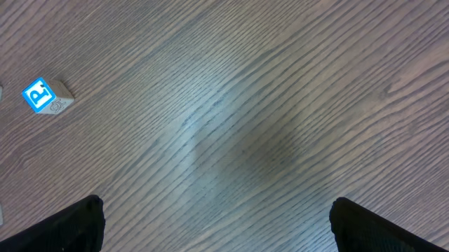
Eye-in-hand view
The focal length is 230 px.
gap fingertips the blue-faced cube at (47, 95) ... 25.6 cm
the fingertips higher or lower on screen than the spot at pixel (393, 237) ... higher
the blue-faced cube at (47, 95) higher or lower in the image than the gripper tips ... higher
